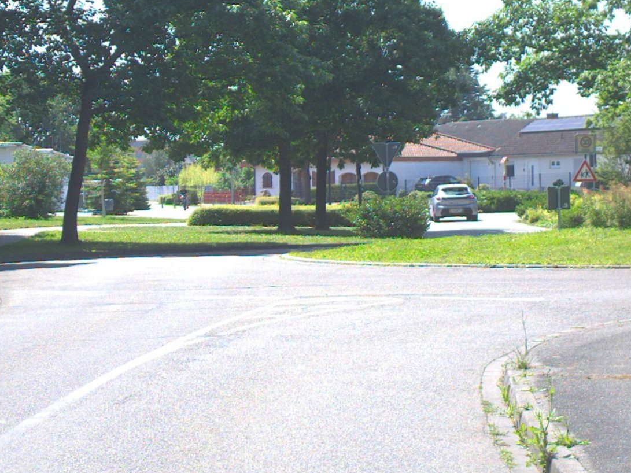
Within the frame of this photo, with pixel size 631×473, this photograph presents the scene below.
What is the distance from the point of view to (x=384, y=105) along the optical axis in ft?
190

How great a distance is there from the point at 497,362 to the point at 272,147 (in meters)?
42.3

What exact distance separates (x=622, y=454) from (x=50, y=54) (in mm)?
32101

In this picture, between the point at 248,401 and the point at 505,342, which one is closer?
the point at 248,401

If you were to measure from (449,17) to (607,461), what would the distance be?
48.3 metres

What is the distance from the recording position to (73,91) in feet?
158

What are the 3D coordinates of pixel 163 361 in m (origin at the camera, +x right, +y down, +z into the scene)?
(-1.29, 1.06, 16.89)

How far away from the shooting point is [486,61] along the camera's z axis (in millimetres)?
58372

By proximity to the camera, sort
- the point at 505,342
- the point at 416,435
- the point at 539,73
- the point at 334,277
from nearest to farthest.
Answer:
the point at 416,435 → the point at 505,342 → the point at 334,277 → the point at 539,73

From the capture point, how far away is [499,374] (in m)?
16.1

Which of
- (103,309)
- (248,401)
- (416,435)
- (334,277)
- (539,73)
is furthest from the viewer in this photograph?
(539,73)

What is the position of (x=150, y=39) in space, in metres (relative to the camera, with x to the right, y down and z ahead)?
(-3.48, -4.13, 41.73)

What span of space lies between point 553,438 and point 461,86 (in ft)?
158

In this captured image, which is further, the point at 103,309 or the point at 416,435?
the point at 103,309

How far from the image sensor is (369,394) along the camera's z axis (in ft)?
47.8

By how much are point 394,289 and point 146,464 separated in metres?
16.6

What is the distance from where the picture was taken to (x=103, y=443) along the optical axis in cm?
1168

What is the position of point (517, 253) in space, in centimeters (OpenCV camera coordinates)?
(339, 28, 3345)

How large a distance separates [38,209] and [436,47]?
2439cm

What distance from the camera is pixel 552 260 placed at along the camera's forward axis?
31.5 metres

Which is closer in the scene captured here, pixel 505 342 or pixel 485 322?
pixel 505 342

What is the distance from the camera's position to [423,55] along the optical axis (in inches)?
2278

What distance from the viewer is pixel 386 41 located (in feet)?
205
